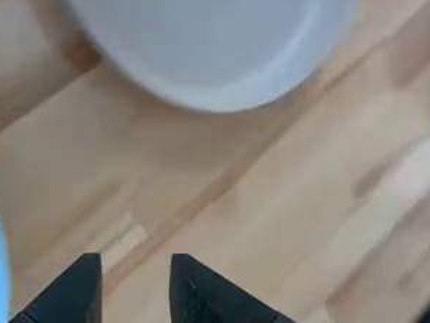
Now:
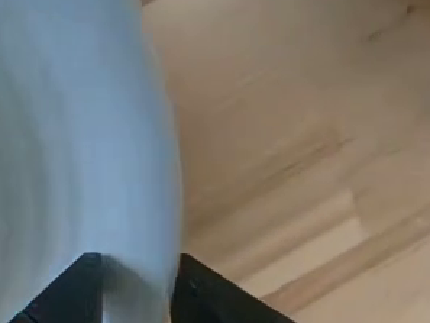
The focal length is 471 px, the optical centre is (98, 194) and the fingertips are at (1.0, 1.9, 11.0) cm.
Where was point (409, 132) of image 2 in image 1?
[157, 174]
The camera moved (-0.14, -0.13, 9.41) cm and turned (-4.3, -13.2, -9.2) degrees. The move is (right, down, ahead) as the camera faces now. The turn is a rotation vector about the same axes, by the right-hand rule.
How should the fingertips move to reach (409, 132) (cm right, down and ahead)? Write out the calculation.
In image 1: (157, 174)
Lens distortion: small
With the camera's turn undone = (157, 174) rotated by (4.3, 13.2, 9.2) degrees = (278, 156)
Disparity in x = 278 − 409 = -131 px
Pixels from centre = 278 − 98 = 180 px
Depth = (focal length × move right − pixels from centre × move ahead) / disparity = (471 × (-0.14) − 180 × 9.41) / (-131) = (-65.94 − 1693.8) / (-131) = -1759.74 / (-131) = 13.4 cm
Right of the camera = (x − centre x) × depth / focal length = (409 − 98) × 13.4 / 471 = 8.8 cm
Down from the camera = (y − centre y) × depth / focal length = (132 − 194) × 13.4 / 471 = -1.8 cm
Offset = (right, down, depth) − fingertips = (8.8, -1.8, 13.4) − (1.0, 1.9, 11.0) = (7.8, -3.7, 2.4) cm
Between the fingers? no
